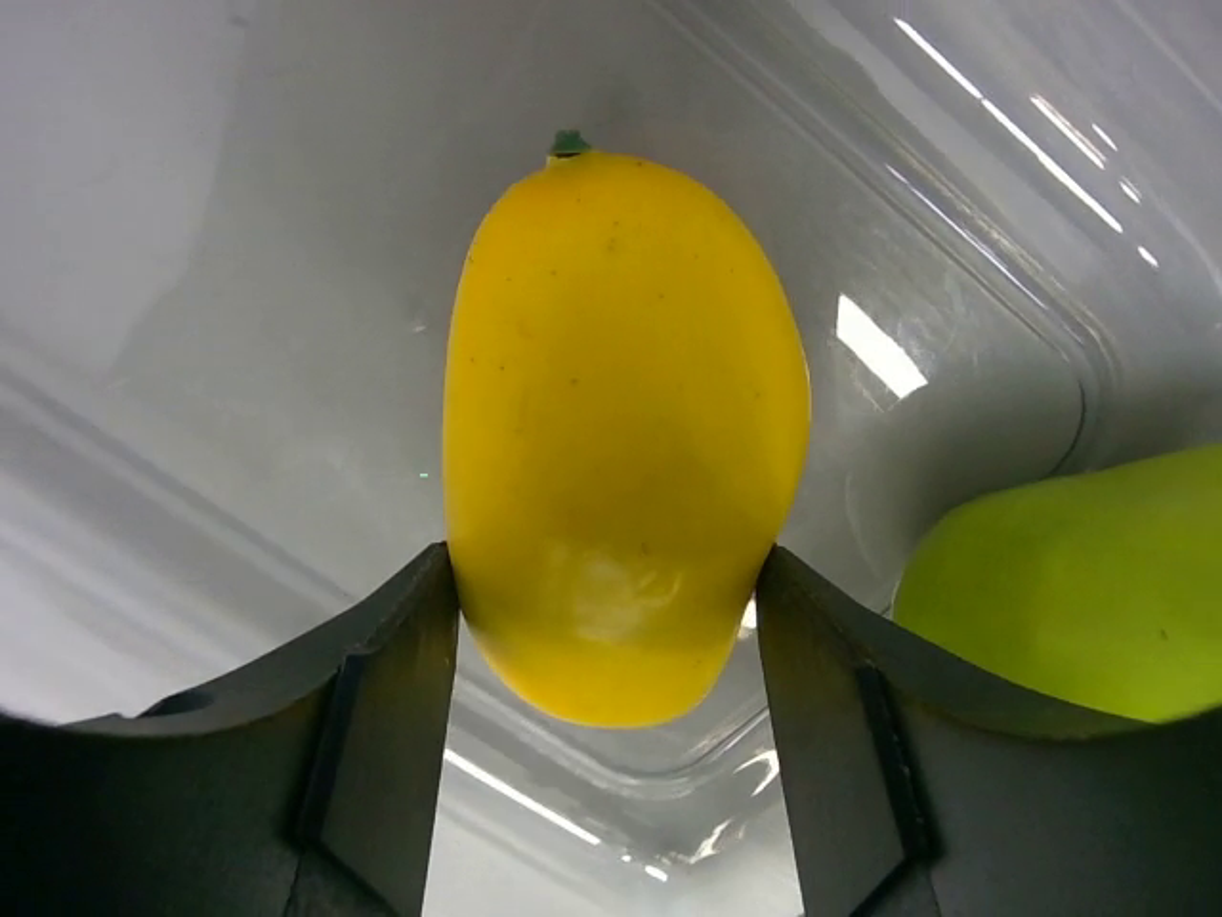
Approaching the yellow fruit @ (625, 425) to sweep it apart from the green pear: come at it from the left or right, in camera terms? Right
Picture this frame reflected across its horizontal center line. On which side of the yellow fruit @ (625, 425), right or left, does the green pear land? Right
